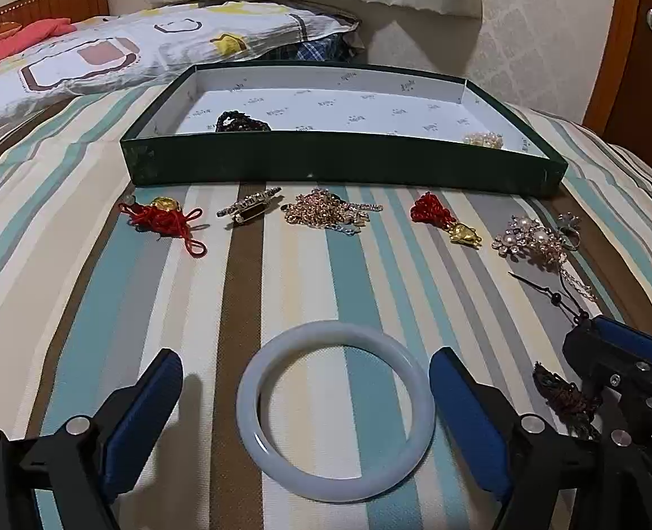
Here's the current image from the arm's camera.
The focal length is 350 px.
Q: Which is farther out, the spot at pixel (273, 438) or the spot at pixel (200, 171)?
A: the spot at pixel (200, 171)
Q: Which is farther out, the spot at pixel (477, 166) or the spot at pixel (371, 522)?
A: the spot at pixel (477, 166)
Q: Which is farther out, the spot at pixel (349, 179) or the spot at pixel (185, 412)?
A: the spot at pixel (349, 179)
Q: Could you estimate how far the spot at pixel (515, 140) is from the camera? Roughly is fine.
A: about 29 centimeters
